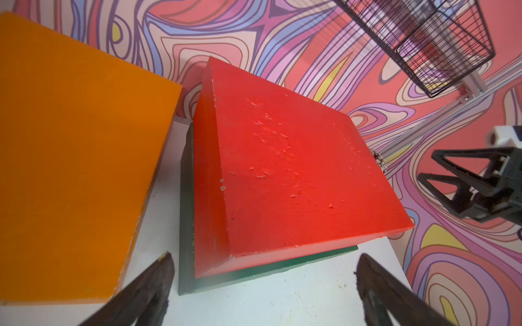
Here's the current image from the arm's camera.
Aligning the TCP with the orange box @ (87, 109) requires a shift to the left.
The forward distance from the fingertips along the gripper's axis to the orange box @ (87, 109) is 19.4 centimetres.
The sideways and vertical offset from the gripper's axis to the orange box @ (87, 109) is 24.1 centimetres left and 3.3 centimetres up.
